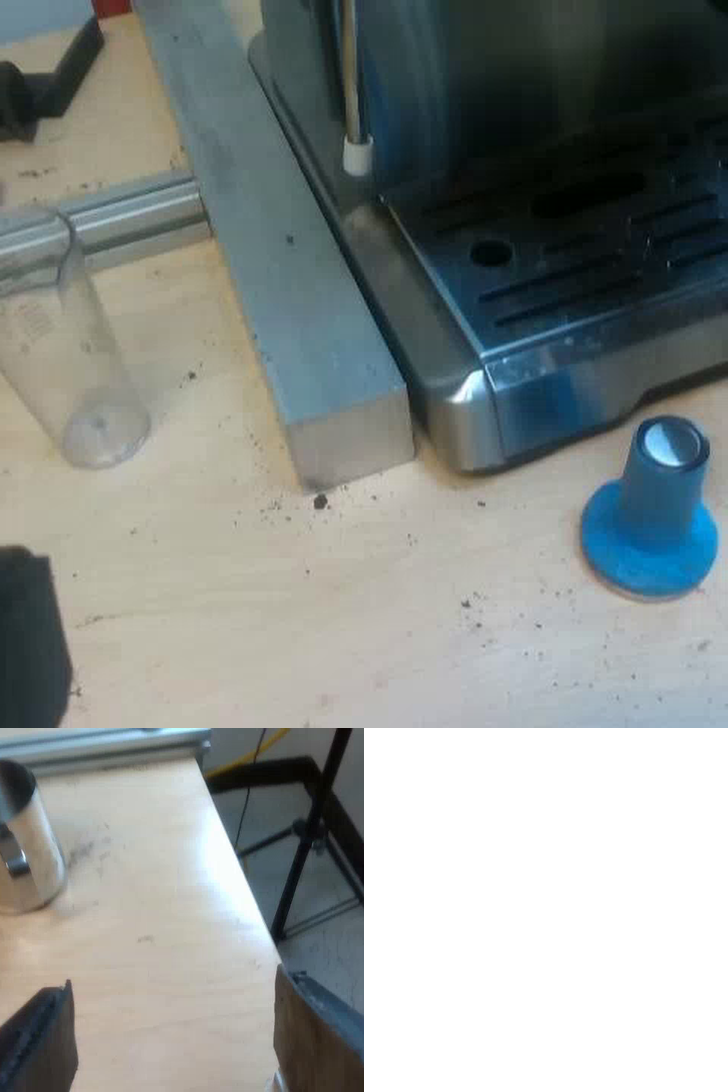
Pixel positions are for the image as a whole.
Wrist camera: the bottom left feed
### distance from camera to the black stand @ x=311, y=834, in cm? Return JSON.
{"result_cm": 85.7}

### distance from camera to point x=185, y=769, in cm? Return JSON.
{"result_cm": 46.5}

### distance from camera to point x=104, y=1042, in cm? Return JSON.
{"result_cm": 29.0}

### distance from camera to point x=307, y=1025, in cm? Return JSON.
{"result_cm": 10.1}

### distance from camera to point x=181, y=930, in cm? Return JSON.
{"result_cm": 34.2}

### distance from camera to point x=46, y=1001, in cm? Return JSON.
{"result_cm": 10.0}

